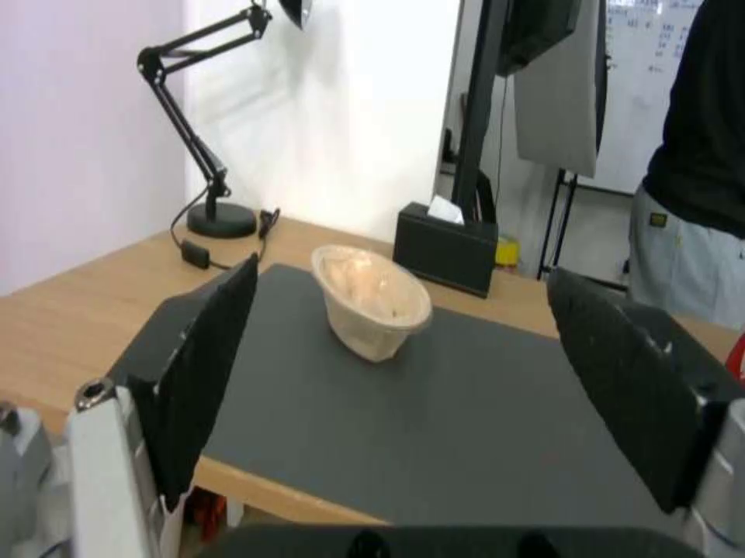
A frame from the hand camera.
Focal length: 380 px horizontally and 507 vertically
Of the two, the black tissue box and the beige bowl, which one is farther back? black tissue box
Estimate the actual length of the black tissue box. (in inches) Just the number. 7.7
